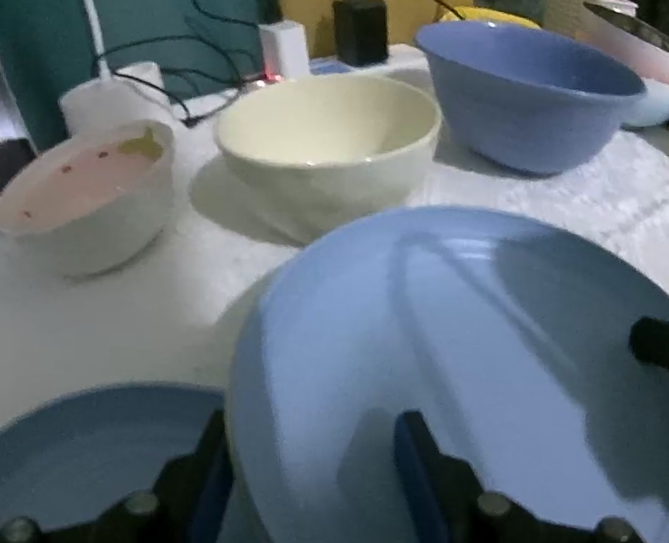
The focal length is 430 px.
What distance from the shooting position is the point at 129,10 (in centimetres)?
30.8

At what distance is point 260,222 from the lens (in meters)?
0.256

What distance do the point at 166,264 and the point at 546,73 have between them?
12.87 inches

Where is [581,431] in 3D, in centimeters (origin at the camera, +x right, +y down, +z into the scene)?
(9.2, 5.6, 13.2)

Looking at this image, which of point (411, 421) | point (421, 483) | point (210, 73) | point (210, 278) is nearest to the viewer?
point (421, 483)

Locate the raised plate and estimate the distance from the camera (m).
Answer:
(492, 425), 0.133 m

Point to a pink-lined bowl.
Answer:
(85, 201)

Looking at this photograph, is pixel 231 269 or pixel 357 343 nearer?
pixel 357 343

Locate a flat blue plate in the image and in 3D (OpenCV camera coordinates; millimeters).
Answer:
(50, 481), at (-116, 83, 132)

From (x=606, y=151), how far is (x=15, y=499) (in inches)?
17.89

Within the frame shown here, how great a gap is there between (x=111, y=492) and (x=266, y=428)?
0.085 meters

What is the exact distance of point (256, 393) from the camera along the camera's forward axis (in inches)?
4.36

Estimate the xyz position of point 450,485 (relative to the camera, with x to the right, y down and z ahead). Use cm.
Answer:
(2.5, 4.4, 8.1)

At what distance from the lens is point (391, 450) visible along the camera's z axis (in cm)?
11.9

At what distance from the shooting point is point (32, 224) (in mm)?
227

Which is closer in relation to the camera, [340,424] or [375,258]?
[340,424]

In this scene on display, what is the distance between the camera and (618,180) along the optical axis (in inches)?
10.82

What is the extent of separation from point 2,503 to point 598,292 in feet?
0.920

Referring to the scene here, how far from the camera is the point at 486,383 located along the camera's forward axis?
5.72 inches

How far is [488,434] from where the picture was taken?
129 millimetres
